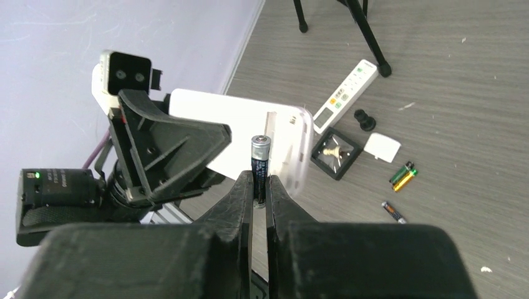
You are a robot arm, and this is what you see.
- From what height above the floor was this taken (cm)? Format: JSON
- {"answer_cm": 44.3}
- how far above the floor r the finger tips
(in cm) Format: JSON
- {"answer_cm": 32.5}
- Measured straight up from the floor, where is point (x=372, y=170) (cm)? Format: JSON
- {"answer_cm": 0.0}
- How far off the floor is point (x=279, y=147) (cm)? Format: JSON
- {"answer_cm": 32.0}
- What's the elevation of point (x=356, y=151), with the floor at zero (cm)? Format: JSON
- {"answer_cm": 1.6}
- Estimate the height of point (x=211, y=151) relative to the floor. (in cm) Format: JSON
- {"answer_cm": 32.5}
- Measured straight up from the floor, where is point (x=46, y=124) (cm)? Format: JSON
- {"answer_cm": 30.6}
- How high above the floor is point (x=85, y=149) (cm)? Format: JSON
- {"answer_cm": 22.6}
